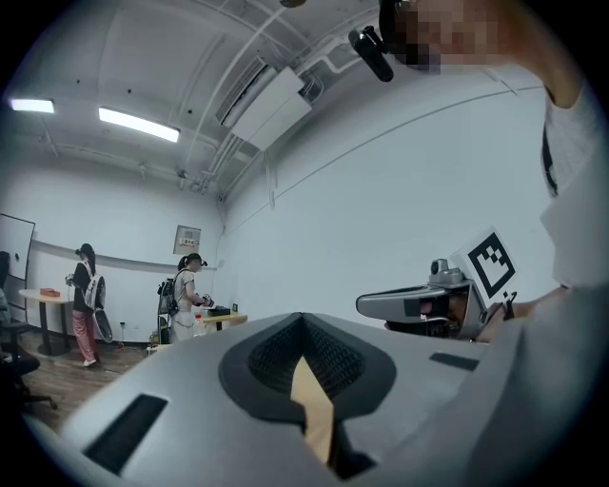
Prompt: In this image, which is closer: the spot at (x=175, y=208) or the spot at (x=267, y=277)?
Response: spot at (x=267, y=277)

Prompt: Give the depth of the spot at (x=203, y=198) relative to the camera. In cm, please. Digits only.
Response: 270

Prompt: Depth estimate for the spot at (x=228, y=208), please. In cm, please. Digits only.
Response: 292

Prompt: i need the depth for the spot at (x=334, y=186)
In cm, please. Digits only.
Response: 118

Prompt: What's the camera depth reading for the spot at (x=407, y=131) (cm)? Digits only.
Response: 79

Prompt: depth from camera for the spot at (x=307, y=199)
In cm, please. Digits only.
Response: 136

Prompt: Quick check: how far is the spot at (x=267, y=277) from the spot at (x=228, y=208) (cm)? Digits only.
Response: 215

Prompt: I need the actual distance from the spot at (x=175, y=208) to the spot at (x=203, y=198), not the on-screen one. In cm, please. Digits only.
Response: 64

